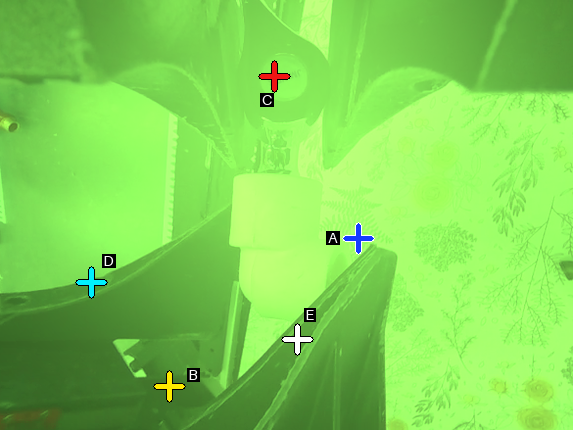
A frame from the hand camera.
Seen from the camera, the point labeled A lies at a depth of 45.3 centimeters.
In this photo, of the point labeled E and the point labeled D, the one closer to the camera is the point labeled E.
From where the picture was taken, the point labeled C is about 11.7 centimeters away.
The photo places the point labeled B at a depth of 17.9 centimeters.
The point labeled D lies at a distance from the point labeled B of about 6.0 centimeters.
